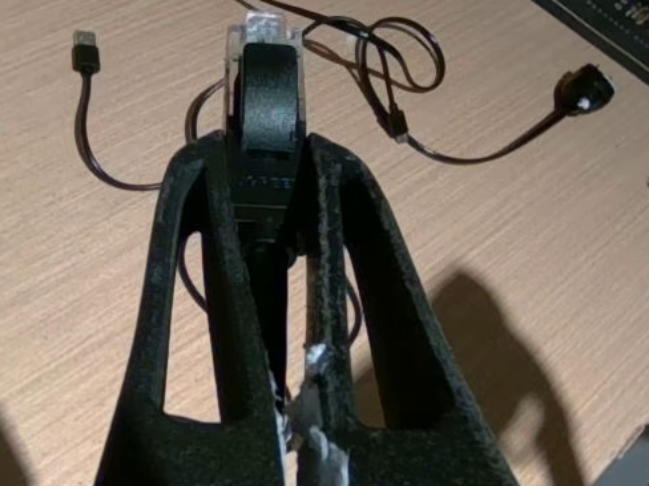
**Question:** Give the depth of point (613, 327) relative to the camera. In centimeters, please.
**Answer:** about 59.2 centimetres

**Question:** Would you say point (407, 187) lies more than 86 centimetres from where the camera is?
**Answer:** no

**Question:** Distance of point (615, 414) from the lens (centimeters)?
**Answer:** about 55.5 centimetres

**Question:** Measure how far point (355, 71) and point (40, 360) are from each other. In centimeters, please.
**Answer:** about 30.4 centimetres

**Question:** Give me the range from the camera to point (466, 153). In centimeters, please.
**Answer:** about 60.8 centimetres

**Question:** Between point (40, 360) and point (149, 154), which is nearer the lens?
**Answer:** point (40, 360)

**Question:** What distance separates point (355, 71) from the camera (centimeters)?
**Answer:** about 59.7 centimetres

